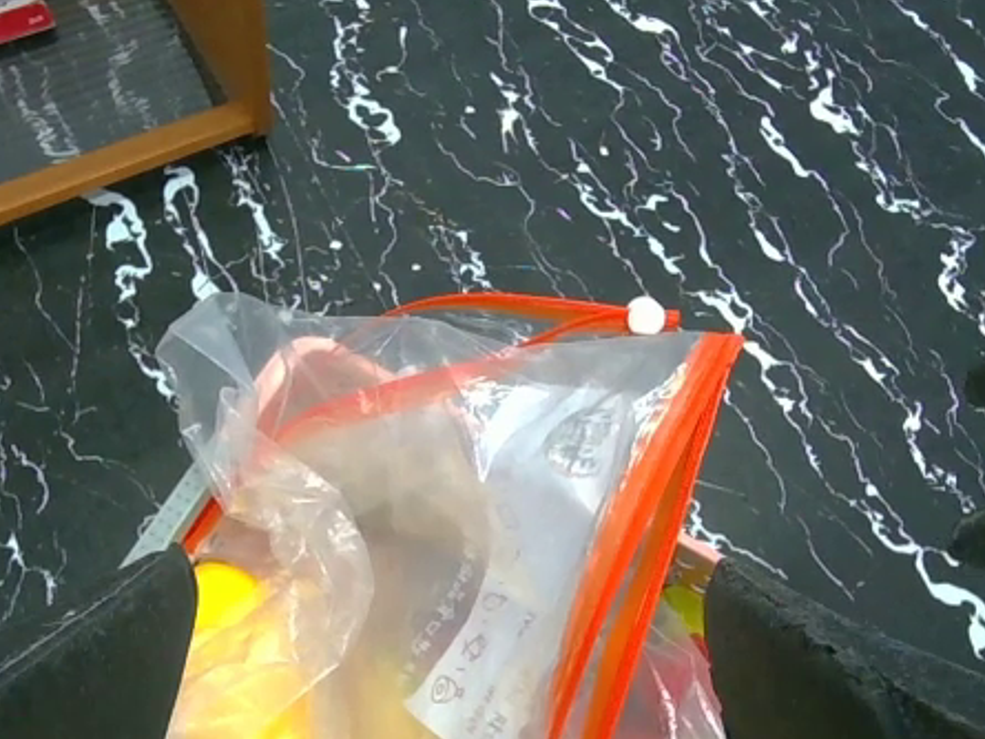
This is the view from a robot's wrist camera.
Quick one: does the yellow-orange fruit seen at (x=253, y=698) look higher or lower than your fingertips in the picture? In the picture, the yellow-orange fruit seen at (x=253, y=698) appears lower than the fingertips.
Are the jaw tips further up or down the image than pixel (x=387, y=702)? The jaw tips are further up in the image.
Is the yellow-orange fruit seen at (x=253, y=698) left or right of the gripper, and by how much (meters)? About 0.079 m to the left.
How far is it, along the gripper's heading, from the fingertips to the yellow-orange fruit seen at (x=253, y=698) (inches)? 2.7 in from the fingertips.
